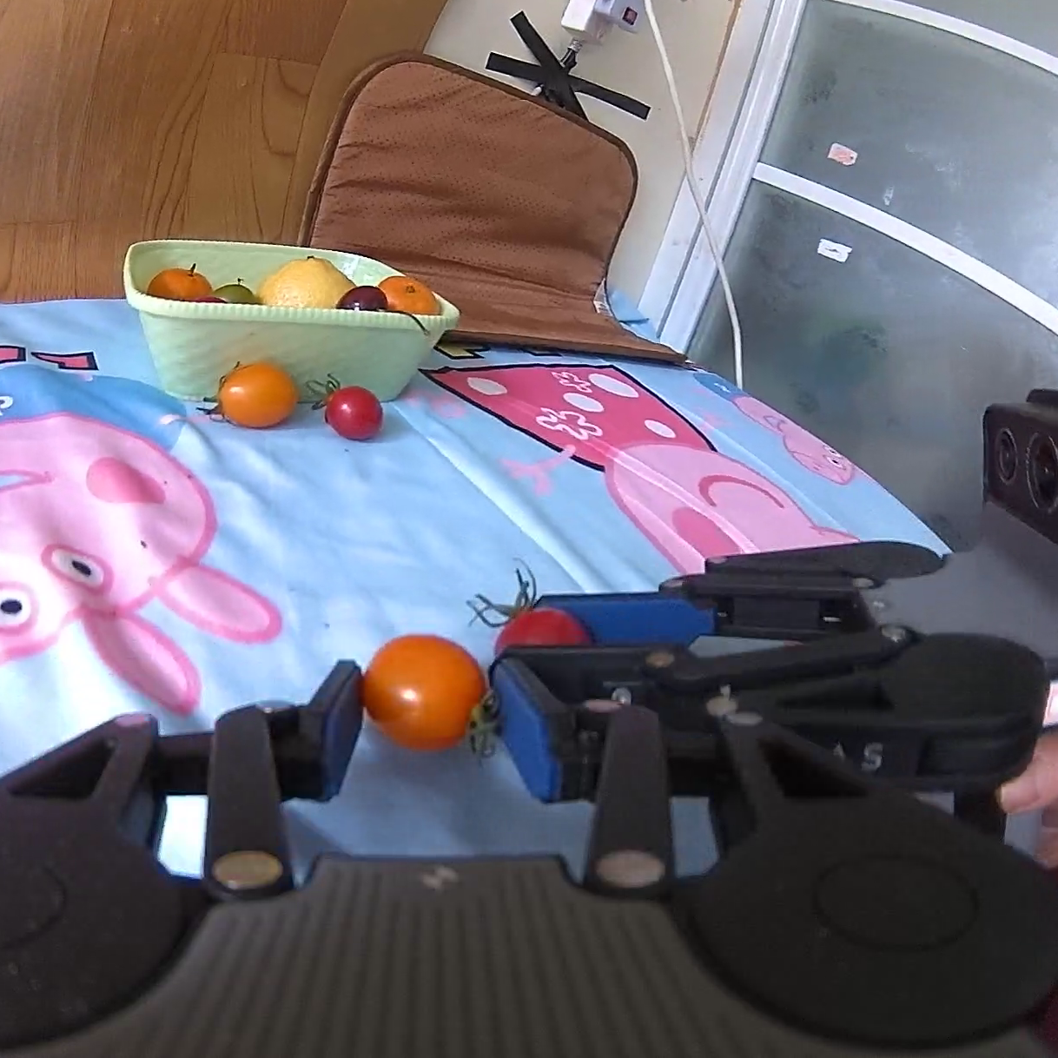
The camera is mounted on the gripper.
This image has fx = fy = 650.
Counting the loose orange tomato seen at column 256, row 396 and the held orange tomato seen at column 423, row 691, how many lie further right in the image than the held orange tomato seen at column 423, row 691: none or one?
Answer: none
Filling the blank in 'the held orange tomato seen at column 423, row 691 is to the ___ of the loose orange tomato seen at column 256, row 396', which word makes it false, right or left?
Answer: left
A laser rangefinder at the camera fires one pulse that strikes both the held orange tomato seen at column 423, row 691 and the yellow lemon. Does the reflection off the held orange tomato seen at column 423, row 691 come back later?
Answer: no
